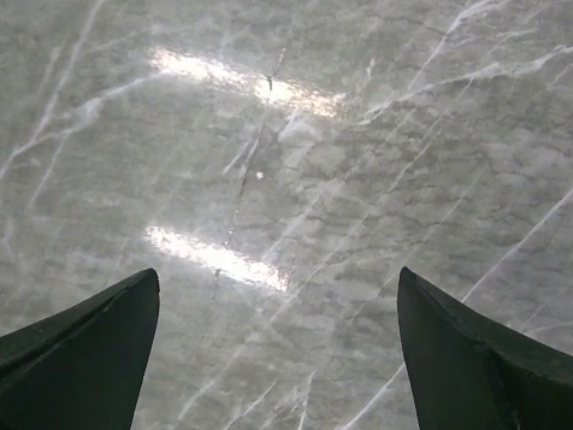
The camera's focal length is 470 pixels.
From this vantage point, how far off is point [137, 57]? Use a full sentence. Point [137, 57] appears at a camera distance of 29.9 cm.
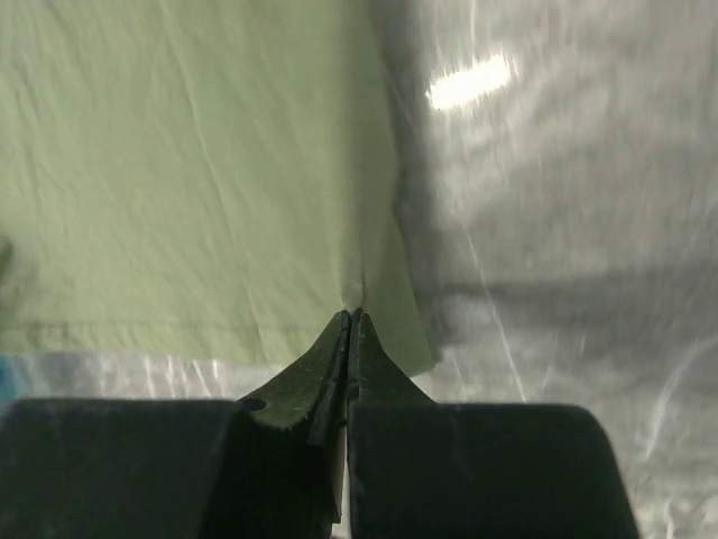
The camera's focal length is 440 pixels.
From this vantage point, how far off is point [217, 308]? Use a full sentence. Point [217, 308] appears at a camera distance of 24.6 cm.
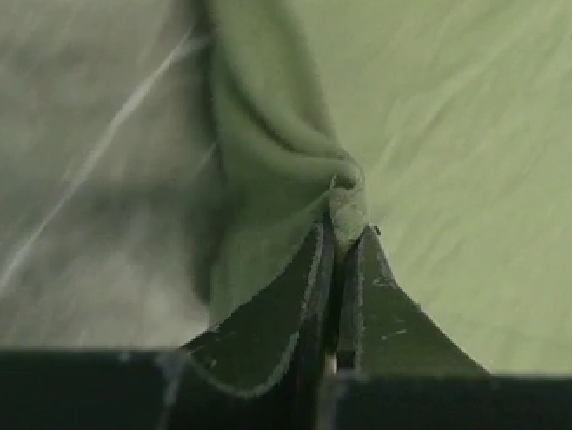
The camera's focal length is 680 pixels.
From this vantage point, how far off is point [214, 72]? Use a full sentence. Point [214, 72] appears at a camera distance of 19.9 cm.
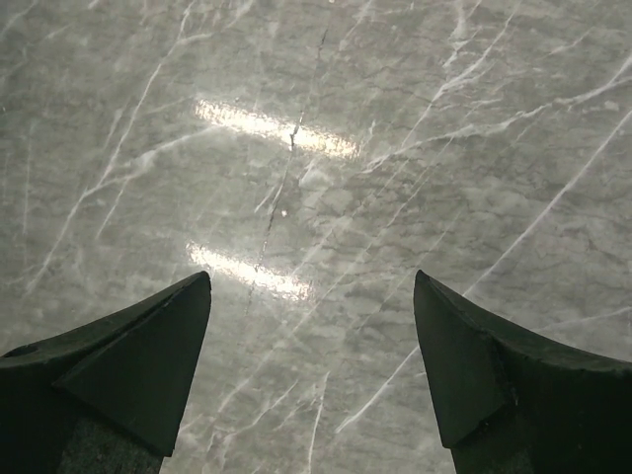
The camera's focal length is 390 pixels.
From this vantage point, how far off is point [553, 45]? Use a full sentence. Point [553, 45] appears at a camera distance of 25.2 cm.
